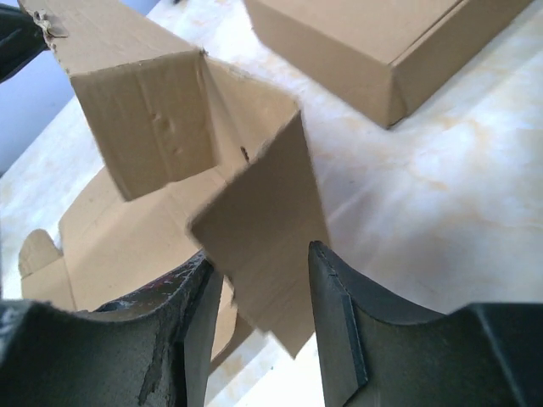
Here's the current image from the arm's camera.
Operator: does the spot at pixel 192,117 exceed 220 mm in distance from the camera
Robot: no
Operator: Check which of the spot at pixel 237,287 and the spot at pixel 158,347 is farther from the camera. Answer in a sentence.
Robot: Seen from the camera, of the spot at pixel 237,287 and the spot at pixel 158,347 the further one is the spot at pixel 237,287.
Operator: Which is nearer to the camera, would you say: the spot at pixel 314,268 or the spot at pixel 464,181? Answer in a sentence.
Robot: Weighing the spot at pixel 314,268 against the spot at pixel 464,181 for camera distance, the nearer is the spot at pixel 314,268.
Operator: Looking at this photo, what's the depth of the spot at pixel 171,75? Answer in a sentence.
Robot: The spot at pixel 171,75 sits 157 mm from the camera.
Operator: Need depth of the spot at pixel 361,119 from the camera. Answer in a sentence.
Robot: From the lens, the spot at pixel 361,119 is about 311 mm away.
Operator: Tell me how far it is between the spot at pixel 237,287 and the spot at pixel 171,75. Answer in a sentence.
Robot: As the crow flies, the spot at pixel 237,287 to the spot at pixel 171,75 is 103 mm.
